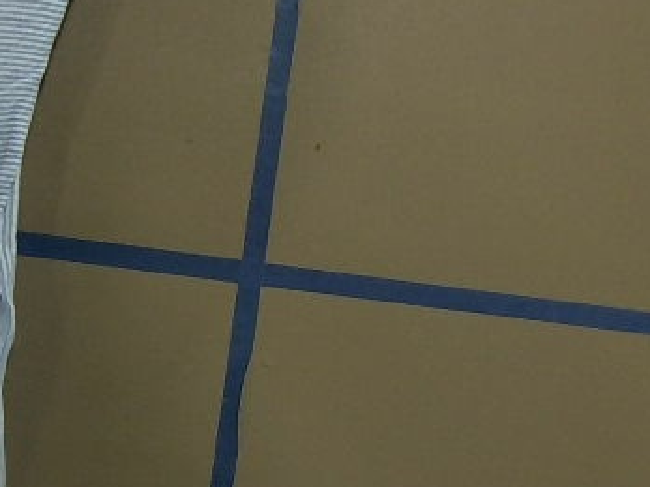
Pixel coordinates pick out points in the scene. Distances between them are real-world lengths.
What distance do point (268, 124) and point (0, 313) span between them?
0.135 m

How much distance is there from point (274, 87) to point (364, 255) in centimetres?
8.2

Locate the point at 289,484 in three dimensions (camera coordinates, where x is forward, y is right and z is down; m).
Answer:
(0.369, -0.015, 0.101)

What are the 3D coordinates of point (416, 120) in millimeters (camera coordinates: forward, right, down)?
(375, 40, -53)

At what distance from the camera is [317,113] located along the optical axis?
369 mm

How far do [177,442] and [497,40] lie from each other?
22.1cm

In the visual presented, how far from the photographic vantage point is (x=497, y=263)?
38.1 cm

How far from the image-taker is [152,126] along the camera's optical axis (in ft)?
1.180

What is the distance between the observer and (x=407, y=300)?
0.376 metres

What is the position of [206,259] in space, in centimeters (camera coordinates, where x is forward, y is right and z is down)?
(36.3, -5.0, 0.7)

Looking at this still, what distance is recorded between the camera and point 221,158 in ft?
1.193

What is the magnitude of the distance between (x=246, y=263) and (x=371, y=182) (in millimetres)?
64

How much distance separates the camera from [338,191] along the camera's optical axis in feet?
1.217

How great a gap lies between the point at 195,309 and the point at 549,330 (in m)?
0.153

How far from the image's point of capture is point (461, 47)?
0.378m

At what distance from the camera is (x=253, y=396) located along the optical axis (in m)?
0.367

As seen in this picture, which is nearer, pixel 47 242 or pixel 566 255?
pixel 47 242

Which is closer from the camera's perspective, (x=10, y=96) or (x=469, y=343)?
(x=10, y=96)

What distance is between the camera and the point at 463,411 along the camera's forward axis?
1.245 ft

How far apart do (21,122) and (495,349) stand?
0.724 ft
